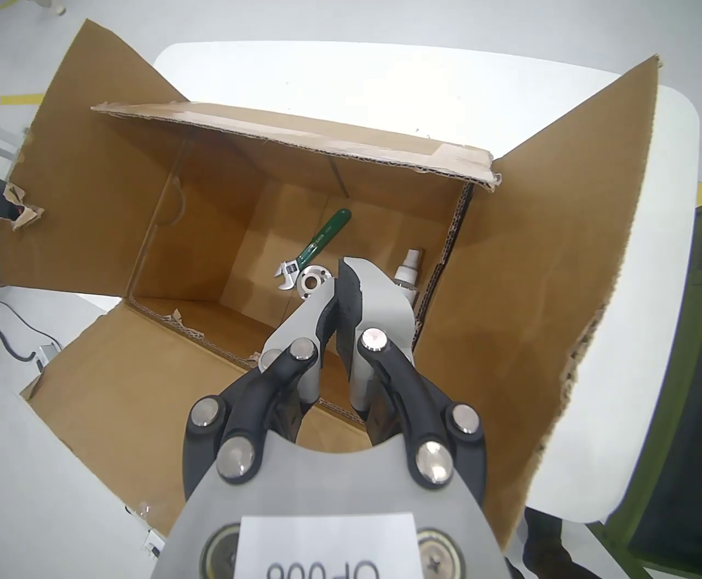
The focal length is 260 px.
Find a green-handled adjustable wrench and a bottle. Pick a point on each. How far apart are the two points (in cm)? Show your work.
Green-handled adjustable wrench: at (291, 270), depth ~ 39.3 cm
Bottle: at (406, 276), depth ~ 32.4 cm
Gap across the image ~ 15.5 cm
Depth gap = 39.3 - 32.4 = 6.9 cm
Distance = sqrt(gap across the image**2 + depth gap**2) = sqrt(15.5**2 + 6.9**2) = 17.0 cm
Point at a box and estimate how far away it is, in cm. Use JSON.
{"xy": [164, 202], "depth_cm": 28.8}
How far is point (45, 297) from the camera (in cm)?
146.3
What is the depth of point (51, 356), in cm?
133.2
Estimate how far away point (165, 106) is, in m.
0.232
